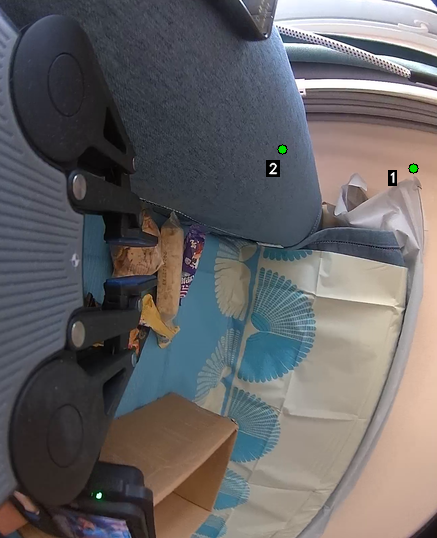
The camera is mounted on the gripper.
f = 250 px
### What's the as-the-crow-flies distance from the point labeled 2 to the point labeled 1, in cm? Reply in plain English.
Roughly 73.7 cm.

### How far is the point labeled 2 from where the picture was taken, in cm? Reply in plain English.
It's roughly 19.3 cm from the lens.

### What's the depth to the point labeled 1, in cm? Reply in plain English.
Maybe 57.1 cm.

